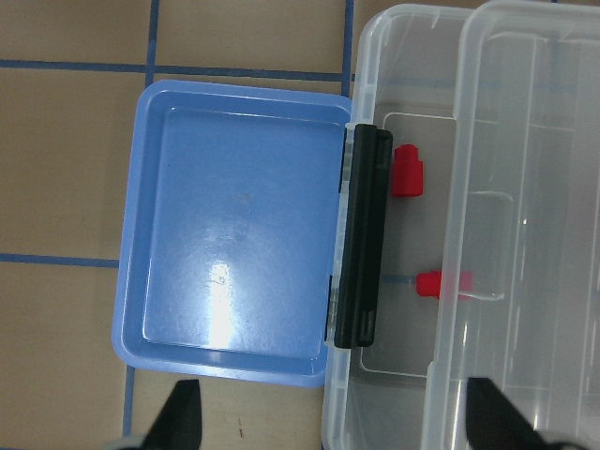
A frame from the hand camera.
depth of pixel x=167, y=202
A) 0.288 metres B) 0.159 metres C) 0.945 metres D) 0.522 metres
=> D) 0.522 metres
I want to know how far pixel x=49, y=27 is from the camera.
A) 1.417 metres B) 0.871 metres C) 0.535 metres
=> C) 0.535 metres
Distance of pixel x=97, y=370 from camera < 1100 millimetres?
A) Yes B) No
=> A) Yes
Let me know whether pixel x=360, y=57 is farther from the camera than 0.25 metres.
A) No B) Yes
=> B) Yes
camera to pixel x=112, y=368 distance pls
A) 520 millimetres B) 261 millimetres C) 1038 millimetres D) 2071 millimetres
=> A) 520 millimetres
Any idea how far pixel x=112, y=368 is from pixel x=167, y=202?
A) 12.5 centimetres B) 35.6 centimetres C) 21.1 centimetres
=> C) 21.1 centimetres
